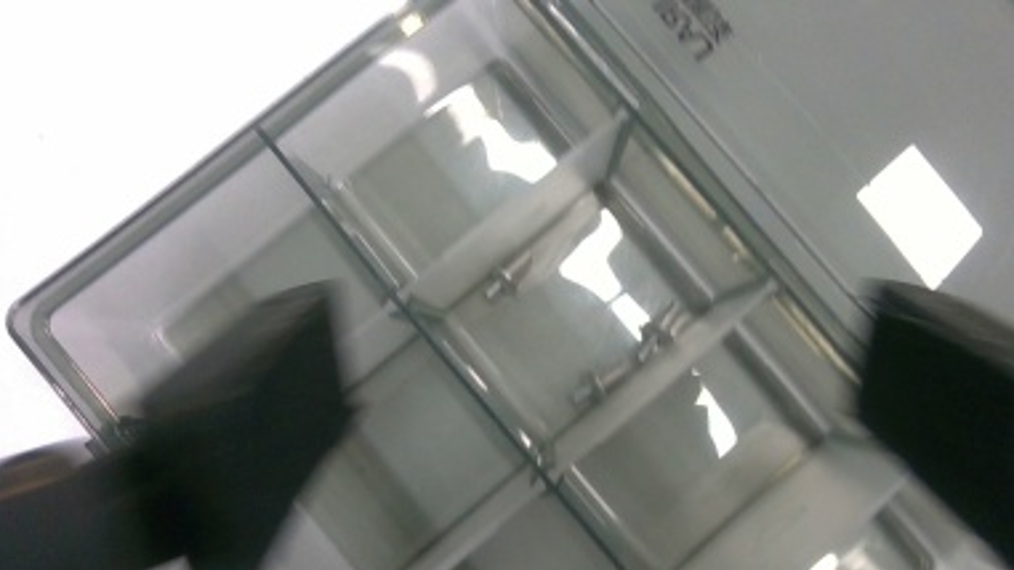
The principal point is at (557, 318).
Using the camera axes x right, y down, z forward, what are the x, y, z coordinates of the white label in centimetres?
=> [10.4, -3.1, 16.5]
